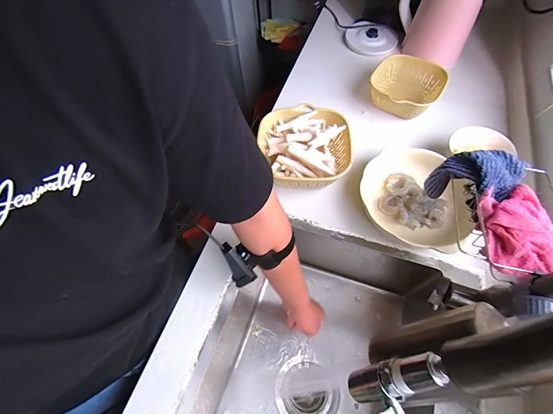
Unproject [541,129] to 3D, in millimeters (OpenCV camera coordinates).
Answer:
(595, -174, 641)

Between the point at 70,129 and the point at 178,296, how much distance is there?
1.406 ft

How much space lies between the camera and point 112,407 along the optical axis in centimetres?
54.5

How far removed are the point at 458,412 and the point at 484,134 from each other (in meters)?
0.53

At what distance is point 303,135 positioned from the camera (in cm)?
62.4

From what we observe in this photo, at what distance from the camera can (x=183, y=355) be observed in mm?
482

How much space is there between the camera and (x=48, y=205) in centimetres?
17.6

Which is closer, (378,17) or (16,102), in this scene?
(16,102)

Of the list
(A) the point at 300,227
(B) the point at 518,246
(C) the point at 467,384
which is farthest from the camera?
(A) the point at 300,227

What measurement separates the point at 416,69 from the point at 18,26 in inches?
32.93

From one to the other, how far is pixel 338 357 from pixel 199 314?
1.096ft

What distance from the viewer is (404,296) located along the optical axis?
682 mm

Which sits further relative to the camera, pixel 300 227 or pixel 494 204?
pixel 300 227

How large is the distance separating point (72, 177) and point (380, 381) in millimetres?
258

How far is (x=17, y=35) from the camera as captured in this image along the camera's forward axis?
13.6 cm

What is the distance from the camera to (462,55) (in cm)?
86.3

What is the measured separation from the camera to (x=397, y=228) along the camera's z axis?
586 millimetres

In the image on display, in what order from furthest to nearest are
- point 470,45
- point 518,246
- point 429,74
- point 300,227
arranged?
point 470,45
point 429,74
point 300,227
point 518,246

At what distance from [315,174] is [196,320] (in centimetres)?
36.2

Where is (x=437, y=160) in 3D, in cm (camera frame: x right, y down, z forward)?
(33.3, -9.6, 59.2)

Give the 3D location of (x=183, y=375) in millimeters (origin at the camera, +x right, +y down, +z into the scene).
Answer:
(-152, 277, 469)

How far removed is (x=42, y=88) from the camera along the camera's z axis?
14.9cm

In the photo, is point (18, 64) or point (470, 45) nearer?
point (18, 64)
